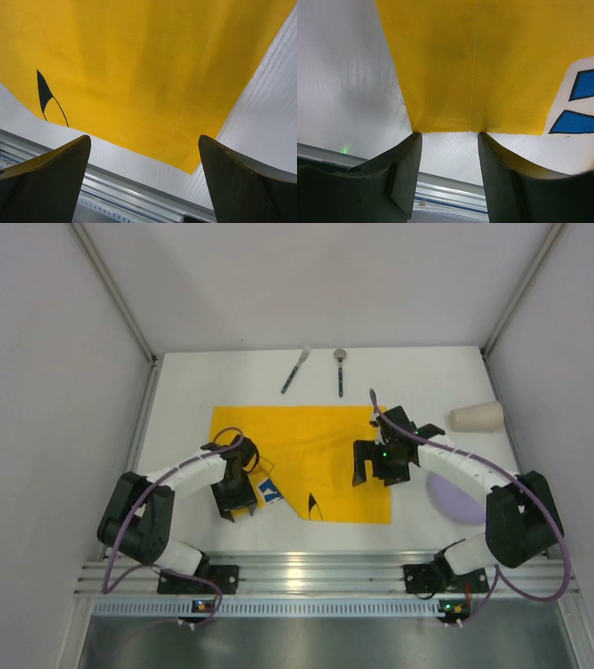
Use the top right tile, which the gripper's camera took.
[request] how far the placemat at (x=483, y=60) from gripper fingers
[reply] approximately 73 mm
